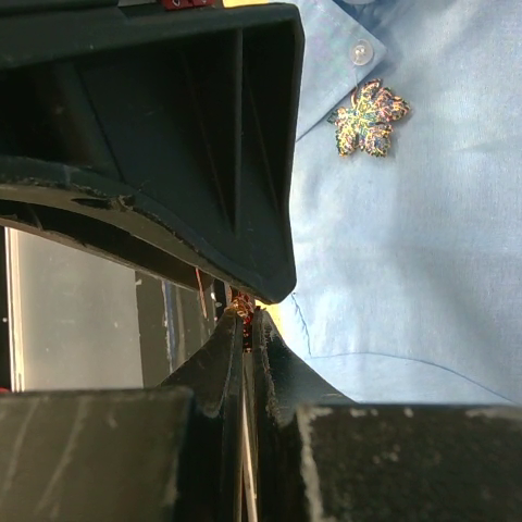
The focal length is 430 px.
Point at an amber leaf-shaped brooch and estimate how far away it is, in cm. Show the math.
Location: (363, 125)
Edges: (339, 153), (396, 96)
Span in pixels = sqrt((396 - 339)^2 + (153 - 96)^2) = 81 px
Actual span ≈ 3.9 cm
Depth = focal length * actual span / span in pixels = 430 * 3.9 / 81 = 20.7 cm
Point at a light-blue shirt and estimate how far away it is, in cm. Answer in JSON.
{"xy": [443, 250], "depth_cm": 19.3}
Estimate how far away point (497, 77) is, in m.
0.173
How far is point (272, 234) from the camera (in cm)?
12.5
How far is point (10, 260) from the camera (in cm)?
72.2
